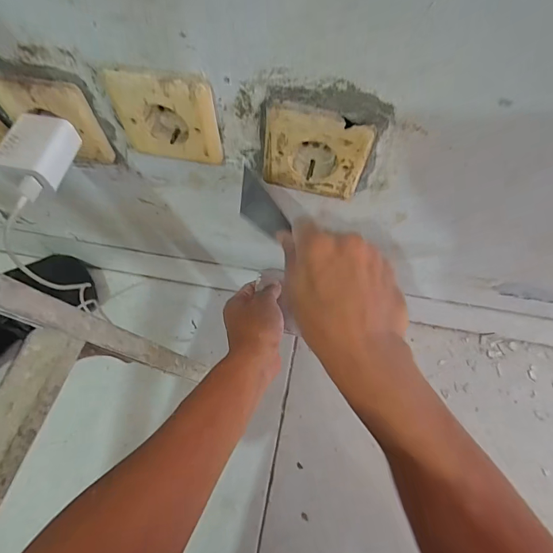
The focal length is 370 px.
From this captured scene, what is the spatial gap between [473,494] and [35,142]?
1.292 ft

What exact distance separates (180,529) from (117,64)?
32.8cm

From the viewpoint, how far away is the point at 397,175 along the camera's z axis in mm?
301

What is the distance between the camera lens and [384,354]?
24.4 centimetres

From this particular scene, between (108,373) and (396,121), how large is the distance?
19.71 inches

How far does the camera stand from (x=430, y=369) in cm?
52.8

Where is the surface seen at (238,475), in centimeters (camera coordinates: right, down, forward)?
(-4.9, 25.6, 47.2)

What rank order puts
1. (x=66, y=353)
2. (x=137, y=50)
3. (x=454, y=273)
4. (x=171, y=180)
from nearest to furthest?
(x=137, y=50) < (x=66, y=353) < (x=171, y=180) < (x=454, y=273)

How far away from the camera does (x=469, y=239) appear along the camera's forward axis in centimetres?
36.0

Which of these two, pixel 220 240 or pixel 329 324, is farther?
pixel 220 240

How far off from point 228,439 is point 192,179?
24.0 cm

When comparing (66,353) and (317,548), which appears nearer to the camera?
(66,353)

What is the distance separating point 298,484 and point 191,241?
0.337 metres

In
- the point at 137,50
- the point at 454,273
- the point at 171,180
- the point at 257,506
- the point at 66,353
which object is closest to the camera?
the point at 137,50

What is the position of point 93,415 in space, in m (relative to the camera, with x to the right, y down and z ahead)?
(-0.253, 0.192, 0.508)

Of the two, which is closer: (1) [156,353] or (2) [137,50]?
(2) [137,50]

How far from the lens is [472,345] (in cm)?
54.3

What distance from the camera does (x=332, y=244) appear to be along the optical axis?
260 millimetres

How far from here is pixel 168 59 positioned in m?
0.243

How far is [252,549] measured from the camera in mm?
437

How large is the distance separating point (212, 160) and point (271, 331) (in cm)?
17.5

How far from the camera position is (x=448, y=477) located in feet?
0.716

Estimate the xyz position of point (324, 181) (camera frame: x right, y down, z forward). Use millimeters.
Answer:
(40, -79, 305)
